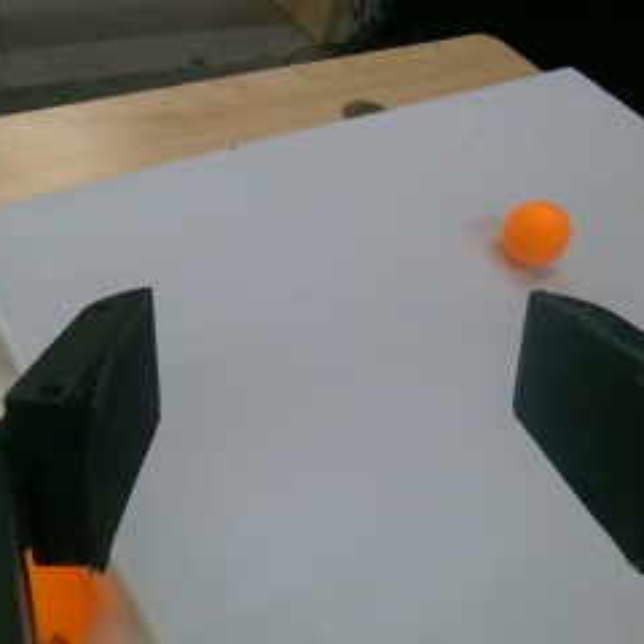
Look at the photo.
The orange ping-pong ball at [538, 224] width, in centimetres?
~3.9 centimetres
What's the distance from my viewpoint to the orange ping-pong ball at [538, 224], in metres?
~0.354 metres
